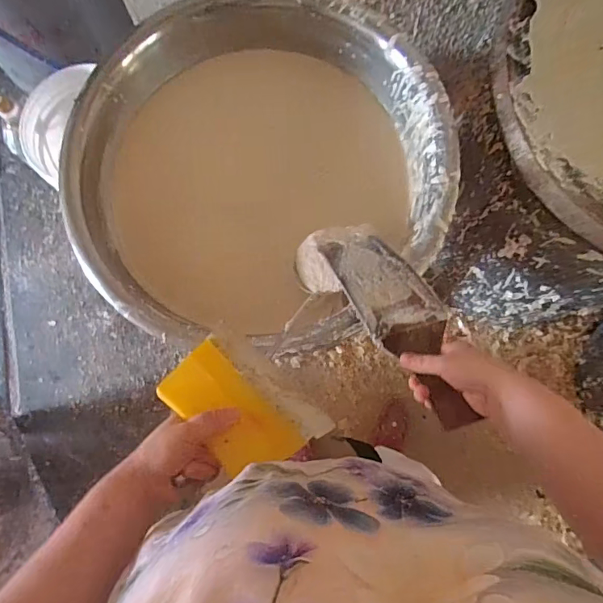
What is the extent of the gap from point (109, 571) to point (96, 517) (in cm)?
4.4

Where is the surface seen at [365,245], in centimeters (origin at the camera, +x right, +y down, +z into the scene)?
(9.0, -7.8, 65.8)

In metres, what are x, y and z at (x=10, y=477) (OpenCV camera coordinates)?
(-0.663, 0.402, 0.999)

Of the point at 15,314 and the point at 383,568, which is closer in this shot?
the point at 383,568

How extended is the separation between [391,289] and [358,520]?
1.108 ft

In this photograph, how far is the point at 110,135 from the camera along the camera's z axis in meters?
0.714

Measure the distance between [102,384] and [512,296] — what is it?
107.8 centimetres

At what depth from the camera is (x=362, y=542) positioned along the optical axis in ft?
0.853

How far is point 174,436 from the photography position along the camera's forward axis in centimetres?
40.7

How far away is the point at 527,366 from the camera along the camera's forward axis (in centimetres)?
125.7

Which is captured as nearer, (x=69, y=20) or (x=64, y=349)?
(x=69, y=20)

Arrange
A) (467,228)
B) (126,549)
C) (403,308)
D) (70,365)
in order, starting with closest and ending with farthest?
(126,549) → (403,308) → (467,228) → (70,365)

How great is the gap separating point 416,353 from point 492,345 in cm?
83.5

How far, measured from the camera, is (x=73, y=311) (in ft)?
4.183

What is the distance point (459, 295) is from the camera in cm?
118.8

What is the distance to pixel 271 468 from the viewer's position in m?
0.356

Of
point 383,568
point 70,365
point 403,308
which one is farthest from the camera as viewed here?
point 70,365

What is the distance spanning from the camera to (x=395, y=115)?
767 mm

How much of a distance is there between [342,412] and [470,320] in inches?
17.13

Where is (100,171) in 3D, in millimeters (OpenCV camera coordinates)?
(-315, -202, 715)

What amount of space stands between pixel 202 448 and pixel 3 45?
1162 millimetres

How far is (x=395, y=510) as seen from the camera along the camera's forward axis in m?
0.326

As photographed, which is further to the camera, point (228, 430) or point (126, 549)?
point (228, 430)
